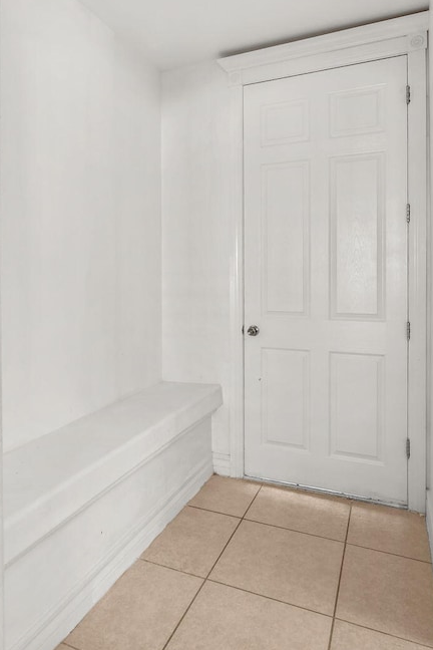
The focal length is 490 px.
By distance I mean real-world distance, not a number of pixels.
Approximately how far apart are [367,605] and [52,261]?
1.79m

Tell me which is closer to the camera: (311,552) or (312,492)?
(311,552)

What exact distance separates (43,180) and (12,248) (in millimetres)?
353

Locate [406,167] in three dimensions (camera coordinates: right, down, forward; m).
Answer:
(0.96, -0.80, 2.46)

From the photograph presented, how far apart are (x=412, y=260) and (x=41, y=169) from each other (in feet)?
6.01

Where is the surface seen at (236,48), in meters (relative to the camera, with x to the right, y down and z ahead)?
(0.11, -1.60, 2.68)

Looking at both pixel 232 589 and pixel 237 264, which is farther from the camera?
pixel 237 264

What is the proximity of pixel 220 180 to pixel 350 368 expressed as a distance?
130cm

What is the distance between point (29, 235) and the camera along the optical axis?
74.2 inches

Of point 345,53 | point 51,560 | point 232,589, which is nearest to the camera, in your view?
point 51,560

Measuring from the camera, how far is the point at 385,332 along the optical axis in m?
2.60

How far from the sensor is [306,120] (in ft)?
8.62

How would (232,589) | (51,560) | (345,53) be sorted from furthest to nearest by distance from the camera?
(345,53) > (232,589) > (51,560)

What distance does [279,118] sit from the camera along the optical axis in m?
2.68

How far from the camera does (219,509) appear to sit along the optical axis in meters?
2.58

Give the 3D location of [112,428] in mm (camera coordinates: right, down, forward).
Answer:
(-454, 443, 2133)

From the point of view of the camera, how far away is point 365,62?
2482 mm

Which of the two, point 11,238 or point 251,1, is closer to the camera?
point 11,238

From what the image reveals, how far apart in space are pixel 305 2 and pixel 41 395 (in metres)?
2.18

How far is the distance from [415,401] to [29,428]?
73.0 inches

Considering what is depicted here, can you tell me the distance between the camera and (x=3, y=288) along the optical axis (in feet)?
5.77

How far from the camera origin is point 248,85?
8.98 feet

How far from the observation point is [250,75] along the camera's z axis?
269 cm
